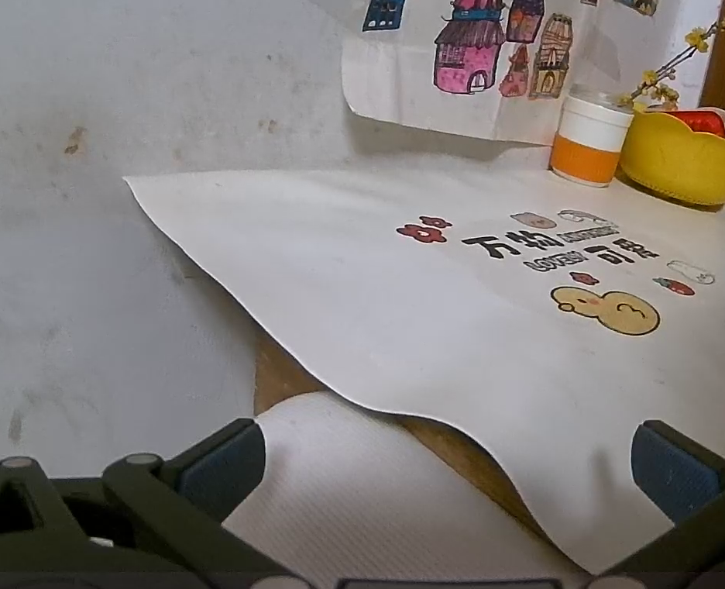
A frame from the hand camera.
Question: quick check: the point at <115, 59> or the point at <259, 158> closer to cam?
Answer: point at <115, 59>

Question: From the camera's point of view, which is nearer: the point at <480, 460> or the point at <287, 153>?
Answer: point at <480, 460>

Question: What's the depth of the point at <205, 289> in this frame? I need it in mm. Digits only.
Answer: 435

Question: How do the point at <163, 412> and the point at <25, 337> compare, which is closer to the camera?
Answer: point at <25, 337>

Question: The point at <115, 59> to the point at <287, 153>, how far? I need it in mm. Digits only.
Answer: 156

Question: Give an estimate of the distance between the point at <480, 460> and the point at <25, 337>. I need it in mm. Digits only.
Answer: 333

